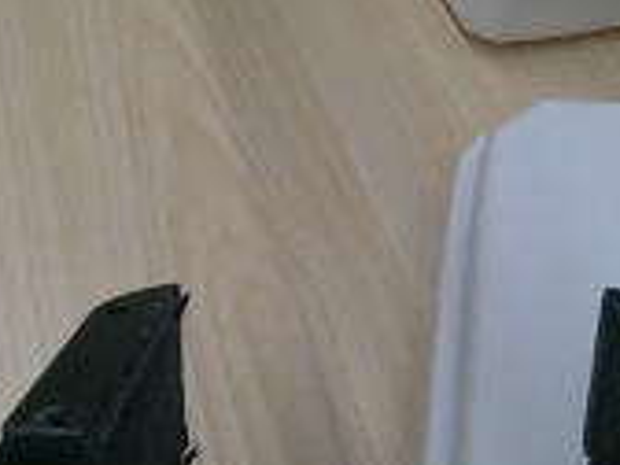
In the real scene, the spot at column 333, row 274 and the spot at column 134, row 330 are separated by 11 cm, point to point.
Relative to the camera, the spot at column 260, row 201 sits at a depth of 20 cm.
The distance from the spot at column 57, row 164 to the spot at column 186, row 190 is 4 cm.
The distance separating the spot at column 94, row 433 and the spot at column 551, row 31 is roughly 19 cm.
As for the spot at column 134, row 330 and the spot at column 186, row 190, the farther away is the spot at column 186, row 190.
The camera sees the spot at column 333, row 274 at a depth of 19 cm.
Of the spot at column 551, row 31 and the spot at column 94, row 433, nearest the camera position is the spot at column 94, row 433.
